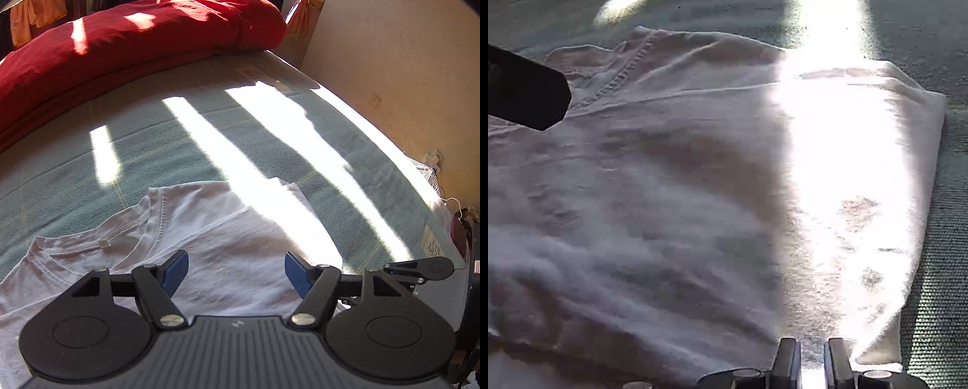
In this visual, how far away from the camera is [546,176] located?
245mm

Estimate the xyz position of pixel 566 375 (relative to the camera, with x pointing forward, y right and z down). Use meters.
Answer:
(0.175, -0.063, 0.067)

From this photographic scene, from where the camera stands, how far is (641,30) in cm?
31.2

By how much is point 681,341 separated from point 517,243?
101mm

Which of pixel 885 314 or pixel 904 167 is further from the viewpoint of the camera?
pixel 904 167

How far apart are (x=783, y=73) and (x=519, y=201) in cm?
15.0

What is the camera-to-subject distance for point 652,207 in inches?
8.25

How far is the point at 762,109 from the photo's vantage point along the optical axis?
0.24 metres

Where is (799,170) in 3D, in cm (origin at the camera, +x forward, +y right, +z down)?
(20.7, 2.9, -1.0)

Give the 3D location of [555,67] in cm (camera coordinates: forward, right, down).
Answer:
(30.7, -11.3, -8.3)

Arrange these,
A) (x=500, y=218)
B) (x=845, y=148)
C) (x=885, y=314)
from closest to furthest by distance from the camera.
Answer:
1. (x=885, y=314)
2. (x=845, y=148)
3. (x=500, y=218)

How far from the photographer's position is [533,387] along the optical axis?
0.17 metres

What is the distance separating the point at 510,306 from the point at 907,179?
0.577ft

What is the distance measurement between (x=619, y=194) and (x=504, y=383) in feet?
0.31

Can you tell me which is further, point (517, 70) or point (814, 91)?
point (814, 91)

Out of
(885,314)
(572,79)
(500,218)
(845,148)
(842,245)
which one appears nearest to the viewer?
(885,314)

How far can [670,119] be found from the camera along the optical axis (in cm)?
24.6

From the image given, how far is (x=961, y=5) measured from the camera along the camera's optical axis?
0.29 metres

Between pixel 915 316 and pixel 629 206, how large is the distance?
0.12m

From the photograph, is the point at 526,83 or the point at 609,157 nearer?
the point at 526,83

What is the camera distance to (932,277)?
0.17 meters

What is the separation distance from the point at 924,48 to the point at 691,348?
0.684ft

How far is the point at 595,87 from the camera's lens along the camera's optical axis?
0.29 meters
